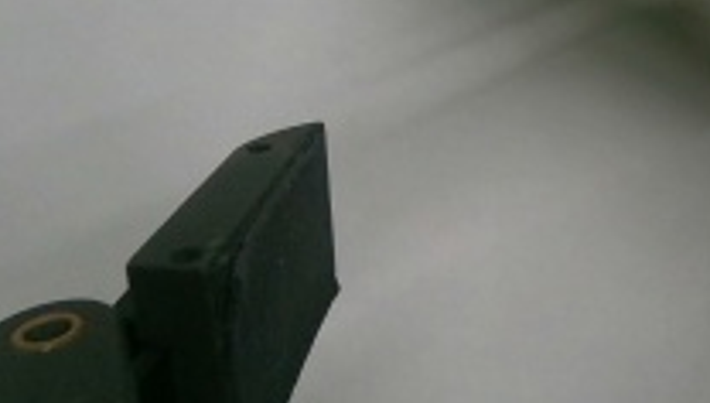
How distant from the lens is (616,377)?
0.183 m

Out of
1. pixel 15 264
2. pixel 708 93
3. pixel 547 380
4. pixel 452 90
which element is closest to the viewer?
pixel 15 264

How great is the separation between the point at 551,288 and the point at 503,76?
0.064 meters

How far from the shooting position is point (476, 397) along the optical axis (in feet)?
0.560

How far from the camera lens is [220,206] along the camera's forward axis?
78 mm

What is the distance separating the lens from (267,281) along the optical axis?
0.256ft

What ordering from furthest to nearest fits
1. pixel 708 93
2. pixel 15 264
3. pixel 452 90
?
pixel 708 93, pixel 452 90, pixel 15 264

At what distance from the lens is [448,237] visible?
18.5cm

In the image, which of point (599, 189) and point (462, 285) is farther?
point (599, 189)

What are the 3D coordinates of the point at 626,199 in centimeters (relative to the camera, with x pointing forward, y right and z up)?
(20.6, 7.9, 0.0)

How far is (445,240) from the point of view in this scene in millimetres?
184

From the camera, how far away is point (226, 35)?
0.190 m

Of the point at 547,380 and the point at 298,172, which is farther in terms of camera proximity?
the point at 547,380

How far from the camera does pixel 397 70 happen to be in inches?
7.91

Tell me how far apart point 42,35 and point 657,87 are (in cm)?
17.4

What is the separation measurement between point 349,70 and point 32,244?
3.26 inches

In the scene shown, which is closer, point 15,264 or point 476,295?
point 15,264

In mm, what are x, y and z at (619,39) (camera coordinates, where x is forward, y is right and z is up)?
(232, 87, 54)

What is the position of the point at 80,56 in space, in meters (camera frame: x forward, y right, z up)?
(0.177, -0.059, 0.032)

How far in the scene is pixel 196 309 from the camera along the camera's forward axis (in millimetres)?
69

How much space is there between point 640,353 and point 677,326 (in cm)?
1.6

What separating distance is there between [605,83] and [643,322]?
77 millimetres

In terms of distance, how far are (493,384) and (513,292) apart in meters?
0.024
